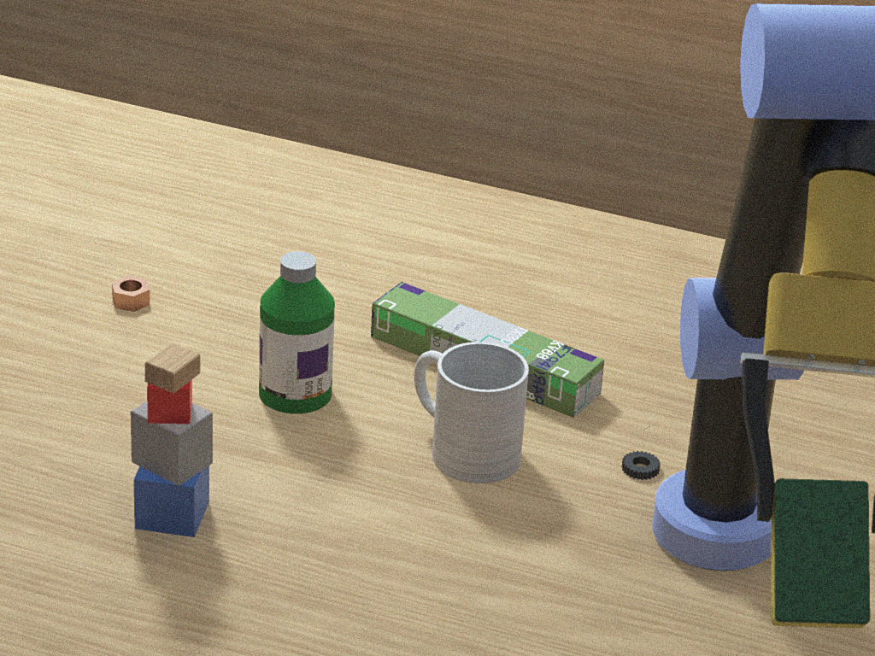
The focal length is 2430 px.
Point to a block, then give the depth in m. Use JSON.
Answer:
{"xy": [170, 503], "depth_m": 1.912}

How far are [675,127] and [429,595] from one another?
2.736 feet

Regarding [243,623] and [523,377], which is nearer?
[243,623]

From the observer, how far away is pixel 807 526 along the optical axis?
1591 mm

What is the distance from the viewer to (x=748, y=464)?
6.212 feet

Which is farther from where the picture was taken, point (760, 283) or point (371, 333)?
point (371, 333)

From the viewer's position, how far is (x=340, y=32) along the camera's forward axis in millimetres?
2644

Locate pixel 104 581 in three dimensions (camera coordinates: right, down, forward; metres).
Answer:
(-0.257, 0.196, 1.873)

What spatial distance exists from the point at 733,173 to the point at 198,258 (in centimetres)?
60.6

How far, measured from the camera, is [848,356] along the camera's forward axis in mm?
1614

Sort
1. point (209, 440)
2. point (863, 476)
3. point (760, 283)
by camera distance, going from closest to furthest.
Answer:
1. point (760, 283)
2. point (209, 440)
3. point (863, 476)

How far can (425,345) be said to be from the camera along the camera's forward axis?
7.071 ft

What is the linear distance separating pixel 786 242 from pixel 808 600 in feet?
0.938

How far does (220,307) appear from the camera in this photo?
2218 mm

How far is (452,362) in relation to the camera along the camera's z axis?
79.39 inches

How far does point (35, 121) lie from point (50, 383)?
1.608ft

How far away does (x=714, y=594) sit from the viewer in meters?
1.898

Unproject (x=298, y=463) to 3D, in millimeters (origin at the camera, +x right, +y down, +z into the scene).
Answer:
(-115, 113, 2018)
